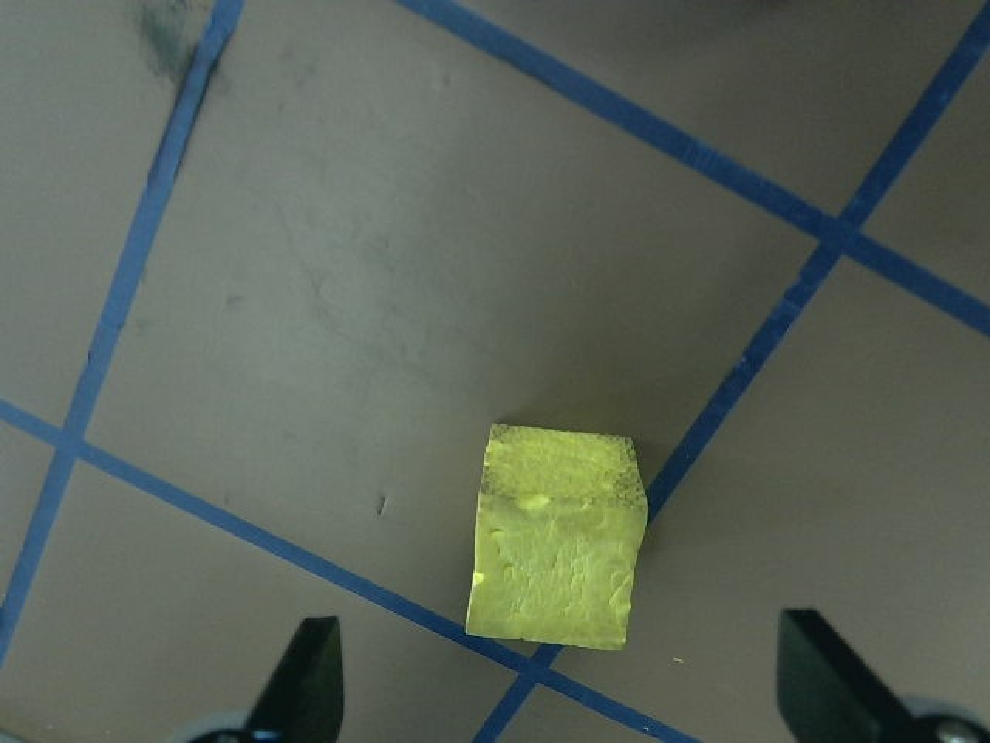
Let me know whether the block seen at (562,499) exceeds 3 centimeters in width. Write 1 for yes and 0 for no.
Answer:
1
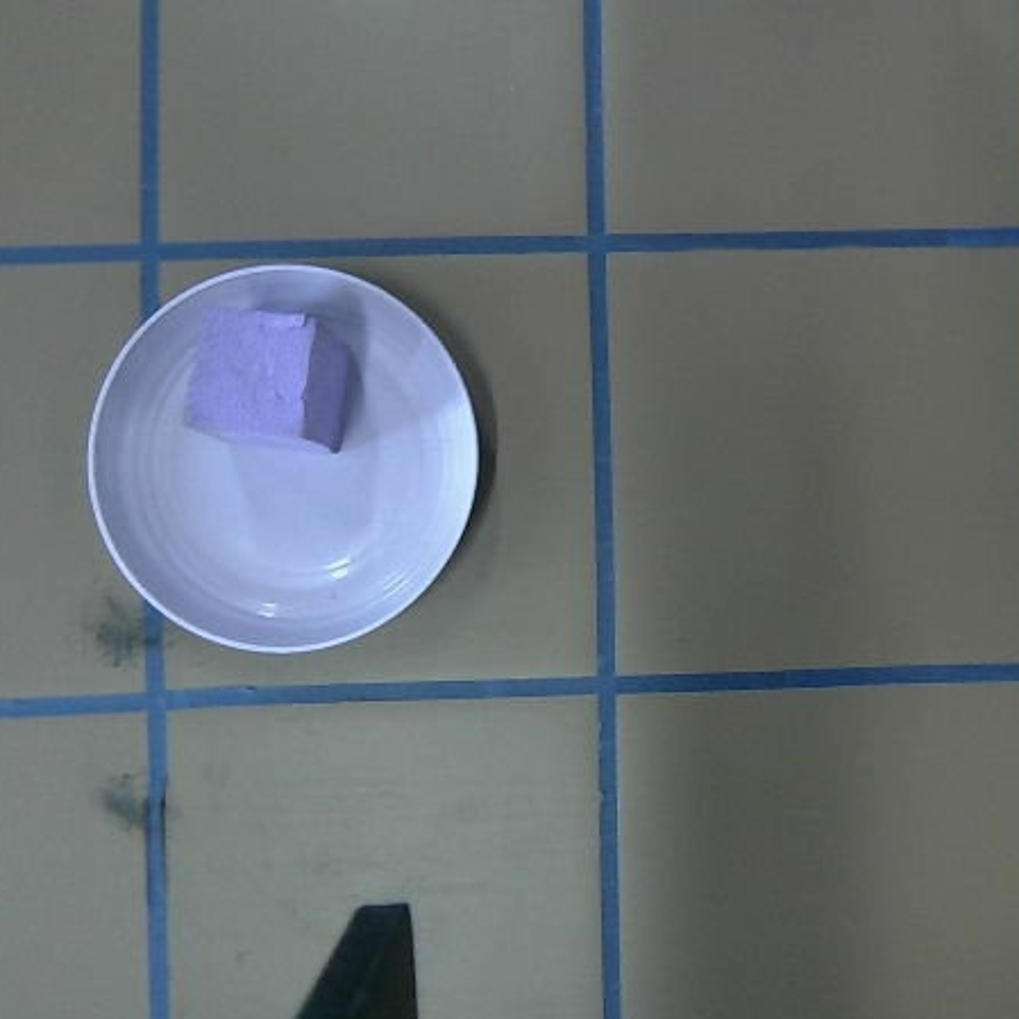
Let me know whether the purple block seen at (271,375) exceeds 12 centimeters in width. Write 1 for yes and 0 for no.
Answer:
0
